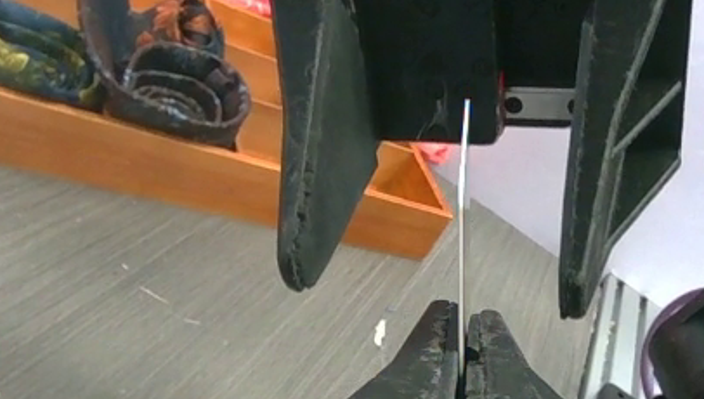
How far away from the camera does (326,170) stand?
192 millimetres

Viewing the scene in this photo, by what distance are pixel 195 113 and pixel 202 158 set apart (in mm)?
51

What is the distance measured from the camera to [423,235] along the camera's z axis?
23.19 inches

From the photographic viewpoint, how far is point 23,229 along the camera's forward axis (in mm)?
439

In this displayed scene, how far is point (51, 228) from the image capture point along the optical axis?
1.474ft

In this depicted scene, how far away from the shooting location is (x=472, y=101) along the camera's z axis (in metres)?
0.224

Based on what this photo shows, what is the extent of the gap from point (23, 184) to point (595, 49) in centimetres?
39.0

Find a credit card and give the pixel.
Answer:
[462, 184]

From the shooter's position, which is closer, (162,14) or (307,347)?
(307,347)

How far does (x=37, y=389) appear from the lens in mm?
361

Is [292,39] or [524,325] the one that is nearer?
[292,39]

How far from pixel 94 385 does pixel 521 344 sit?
325 millimetres

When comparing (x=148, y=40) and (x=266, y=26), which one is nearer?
(x=148, y=40)

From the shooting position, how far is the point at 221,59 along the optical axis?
55.0cm

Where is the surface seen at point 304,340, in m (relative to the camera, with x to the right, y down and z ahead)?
(-0.028, 0.087, 0.466)

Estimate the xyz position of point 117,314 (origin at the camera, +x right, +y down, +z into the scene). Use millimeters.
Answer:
(-122, 62, 418)

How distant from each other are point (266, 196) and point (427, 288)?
5.67 inches

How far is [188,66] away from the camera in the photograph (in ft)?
1.785
